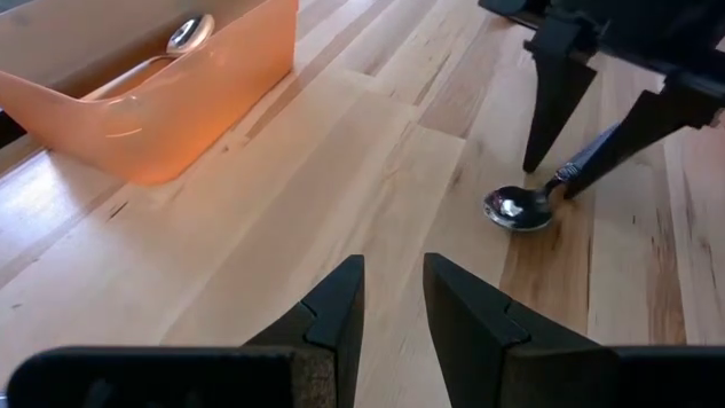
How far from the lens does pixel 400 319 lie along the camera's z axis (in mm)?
178

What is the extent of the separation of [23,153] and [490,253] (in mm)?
301

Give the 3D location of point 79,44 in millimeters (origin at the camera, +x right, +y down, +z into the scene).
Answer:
(-203, -115, 265)

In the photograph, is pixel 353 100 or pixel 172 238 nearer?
pixel 172 238

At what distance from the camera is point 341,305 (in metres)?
0.071

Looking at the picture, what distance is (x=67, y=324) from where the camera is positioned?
17.0 cm

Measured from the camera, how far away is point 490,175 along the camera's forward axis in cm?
24.2

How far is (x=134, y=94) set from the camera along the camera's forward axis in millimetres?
181

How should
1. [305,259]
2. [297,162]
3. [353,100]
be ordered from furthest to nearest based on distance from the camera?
[353,100]
[297,162]
[305,259]

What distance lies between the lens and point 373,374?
0.161 meters

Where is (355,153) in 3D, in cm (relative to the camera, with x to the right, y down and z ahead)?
(-0.5, -3.4, 25.2)

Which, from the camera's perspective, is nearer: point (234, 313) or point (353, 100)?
point (234, 313)

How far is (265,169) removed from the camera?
23.9cm

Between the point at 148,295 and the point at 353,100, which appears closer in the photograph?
the point at 148,295

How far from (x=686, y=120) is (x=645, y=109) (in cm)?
1.7

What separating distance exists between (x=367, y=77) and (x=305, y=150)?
0.102 metres

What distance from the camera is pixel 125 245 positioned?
19.9 cm

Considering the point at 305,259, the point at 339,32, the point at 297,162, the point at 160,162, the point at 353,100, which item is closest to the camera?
the point at 305,259

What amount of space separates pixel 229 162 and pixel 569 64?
211mm

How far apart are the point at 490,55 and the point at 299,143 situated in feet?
0.682

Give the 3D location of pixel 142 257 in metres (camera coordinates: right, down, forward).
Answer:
(-0.116, 0.028, 0.195)

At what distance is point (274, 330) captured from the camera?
0.203 feet

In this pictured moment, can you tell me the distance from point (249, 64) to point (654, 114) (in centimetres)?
24.1
